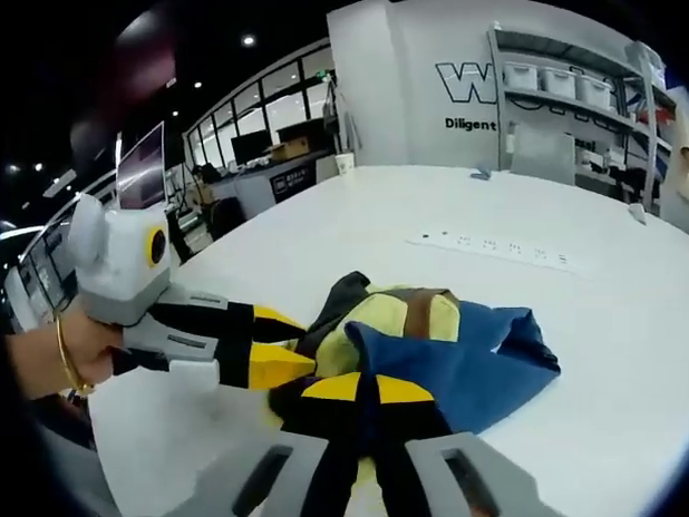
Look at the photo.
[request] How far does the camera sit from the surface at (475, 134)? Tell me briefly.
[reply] The range from the camera to the surface at (475, 134) is 189.3 cm.
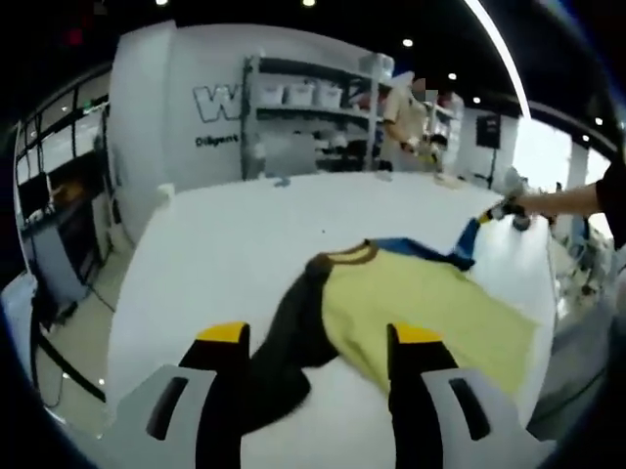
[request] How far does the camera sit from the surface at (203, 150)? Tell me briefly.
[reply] The range from the camera to the surface at (203, 150) is 208.2 cm.
